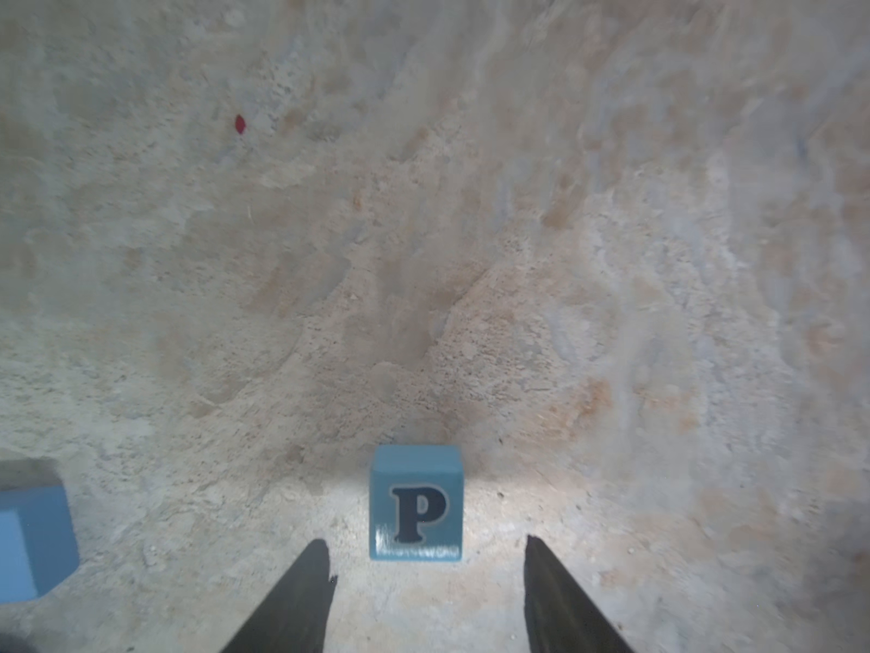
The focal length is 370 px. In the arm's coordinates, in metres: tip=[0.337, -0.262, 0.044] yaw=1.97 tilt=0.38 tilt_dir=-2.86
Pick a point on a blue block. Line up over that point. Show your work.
Blue block: at (0, 538)
Where the gripper would land: (430, 518)
Gap right in the picture ≈ -0.128 m
Gap up in the picture ≈ -0.006 m
Picture right, in the arm's axes = (cos(yaw), sin(yaw)) = (cos(1.97), sin(1.97)) = (-0.389, 0.921)
Picture up, in the arm's axes = (-sin(yaw), cos(yaw)) = (-0.921, -0.389)
Move = gap right × picture right + gap up × picture up = -0.128 × (-0.389, 0.921) + (-0.006) × (-0.921, -0.389) = (0.055, -0.116) m
Goal = tip + move = (0.337, -0.262) + (0.055, -0.116) = (0.392, -0.378) m
Length of the move = √(0.055² + (-0.116)²) = 0.128 m
Lined up to begin with (within 0.02 m)? 0.128 ≥ 0.02, so no
